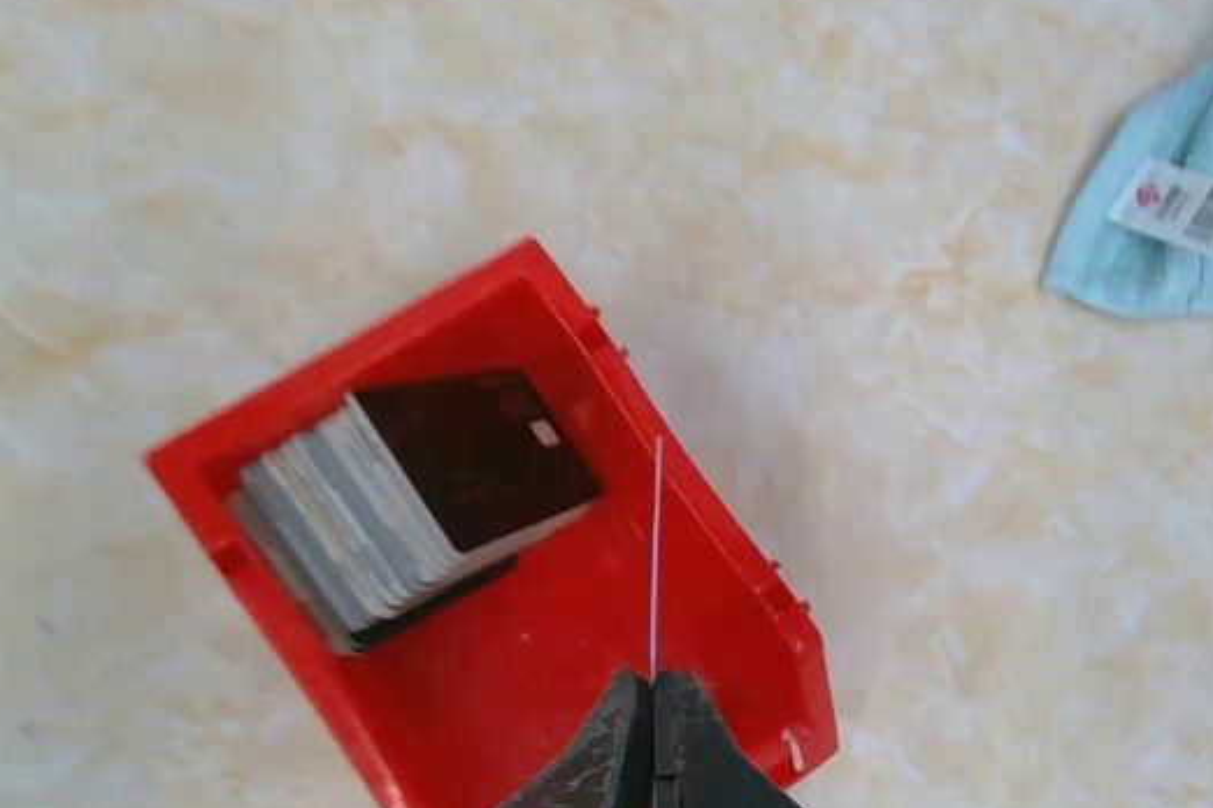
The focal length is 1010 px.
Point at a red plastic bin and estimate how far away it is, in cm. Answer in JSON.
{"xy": [456, 704], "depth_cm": 33.2}
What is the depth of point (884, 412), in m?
0.382
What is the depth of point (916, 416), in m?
0.384
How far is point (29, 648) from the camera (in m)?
0.308
